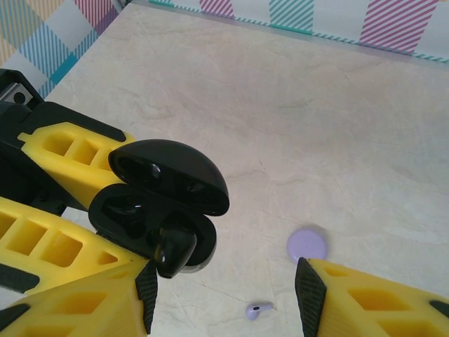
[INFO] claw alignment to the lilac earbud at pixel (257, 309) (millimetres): right: 42, down: 227
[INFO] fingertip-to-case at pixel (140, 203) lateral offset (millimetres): left: 32
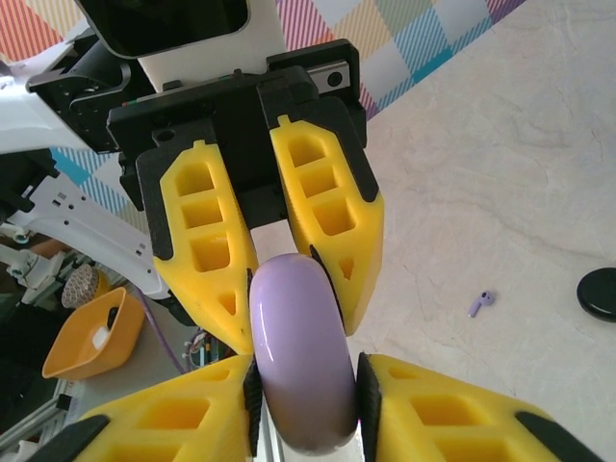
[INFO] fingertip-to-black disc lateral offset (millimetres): right: 255
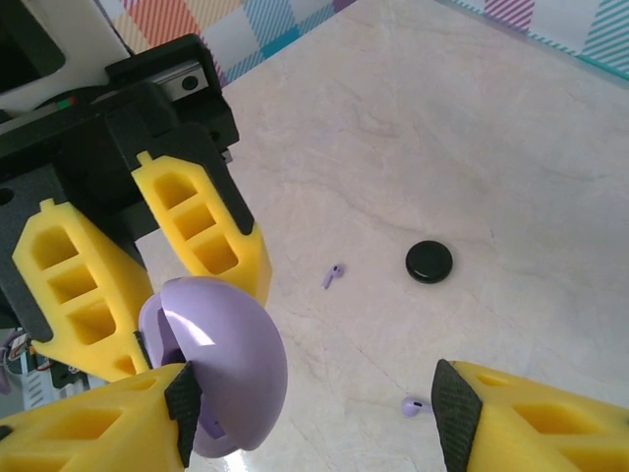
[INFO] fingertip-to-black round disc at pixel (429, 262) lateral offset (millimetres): right: 126
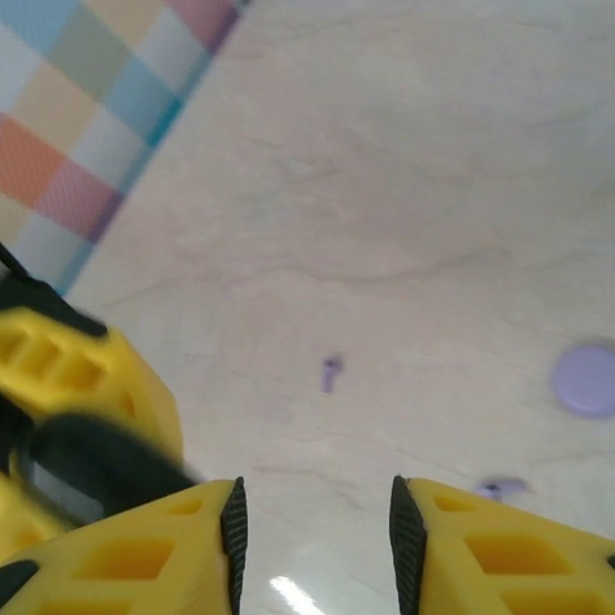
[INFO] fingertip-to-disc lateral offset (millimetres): right: 188
